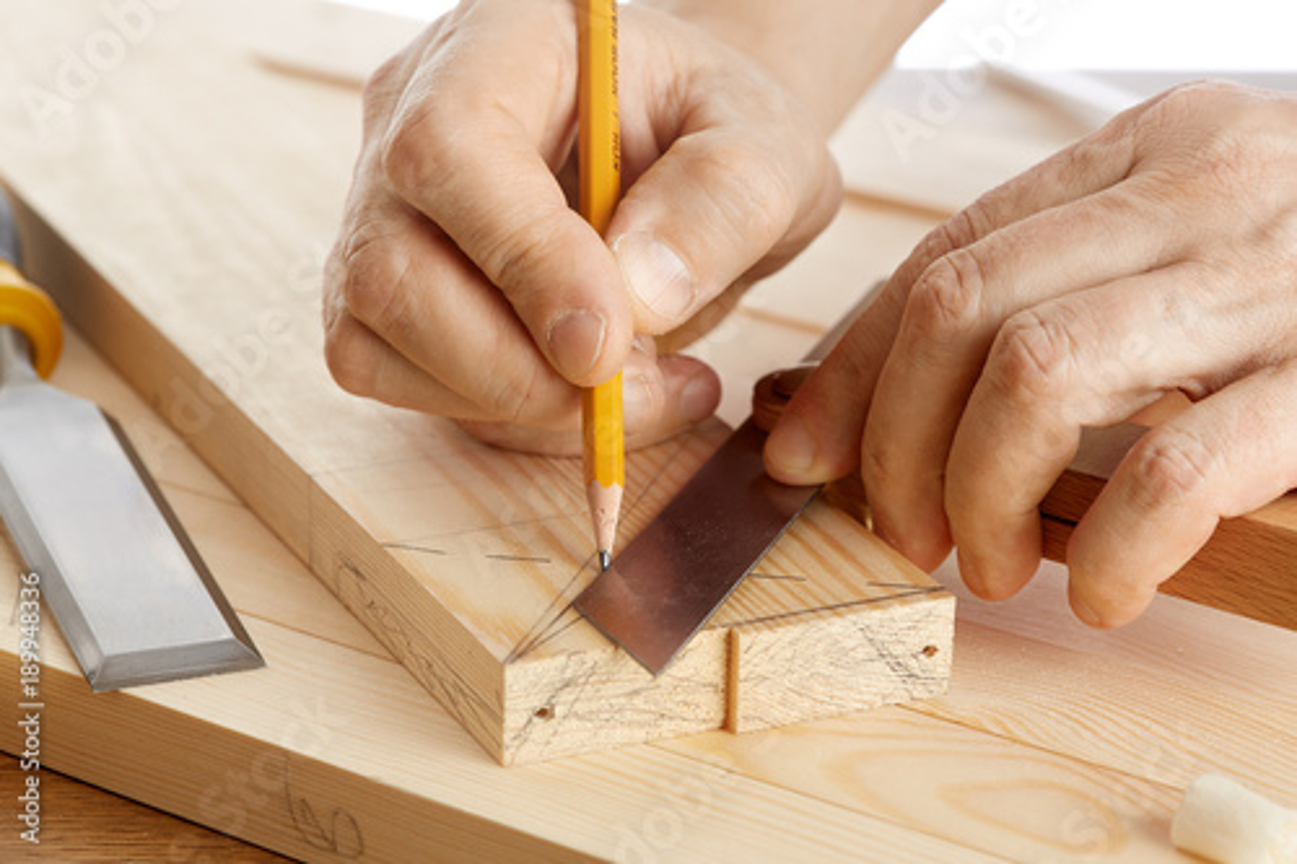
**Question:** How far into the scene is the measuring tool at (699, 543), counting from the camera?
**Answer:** About 15.2 inches

